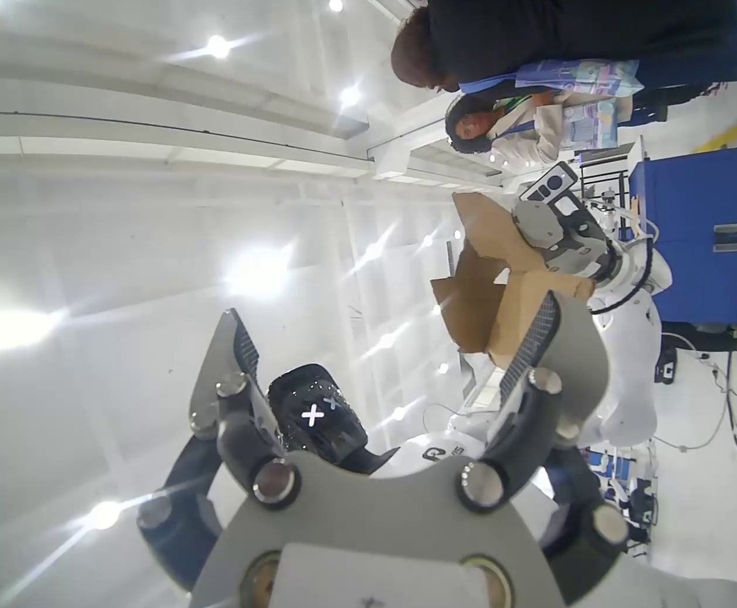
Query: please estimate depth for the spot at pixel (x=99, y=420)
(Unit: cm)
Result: 308.6 cm
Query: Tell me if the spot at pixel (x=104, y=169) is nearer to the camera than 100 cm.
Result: no
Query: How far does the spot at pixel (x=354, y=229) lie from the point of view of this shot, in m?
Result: 5.082 m
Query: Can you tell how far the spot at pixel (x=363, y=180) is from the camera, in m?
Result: 5.220 m
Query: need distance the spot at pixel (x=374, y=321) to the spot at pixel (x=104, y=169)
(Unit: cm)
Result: 433.7 cm
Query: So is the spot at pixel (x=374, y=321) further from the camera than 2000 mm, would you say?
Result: yes
